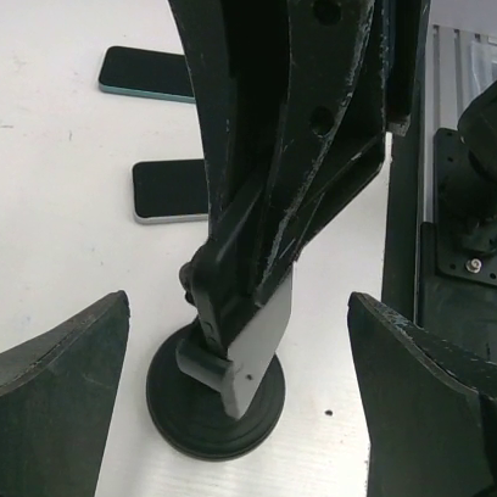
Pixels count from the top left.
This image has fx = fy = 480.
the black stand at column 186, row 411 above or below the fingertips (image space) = below
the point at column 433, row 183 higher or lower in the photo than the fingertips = higher
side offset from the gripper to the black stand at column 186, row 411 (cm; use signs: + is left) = 4.1
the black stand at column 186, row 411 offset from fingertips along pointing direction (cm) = 5.5
